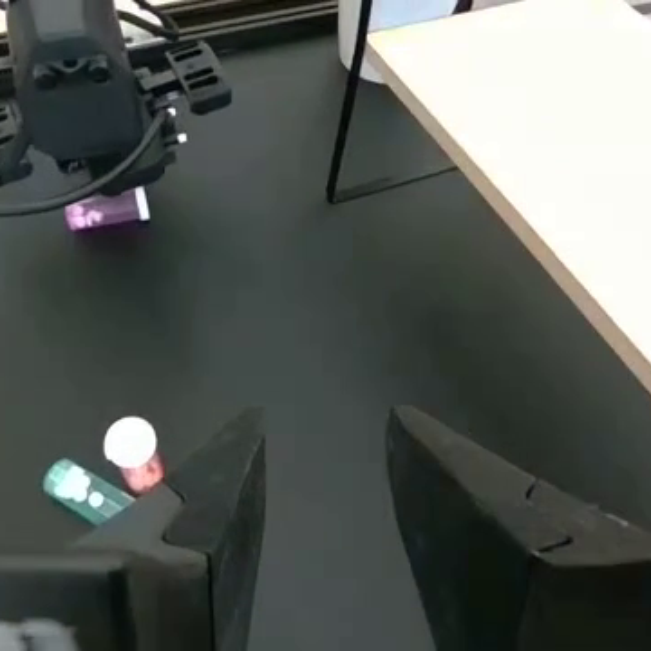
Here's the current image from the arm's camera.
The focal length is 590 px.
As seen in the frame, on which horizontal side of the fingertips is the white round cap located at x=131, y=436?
left

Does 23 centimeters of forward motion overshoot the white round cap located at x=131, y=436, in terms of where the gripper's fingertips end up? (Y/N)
Y

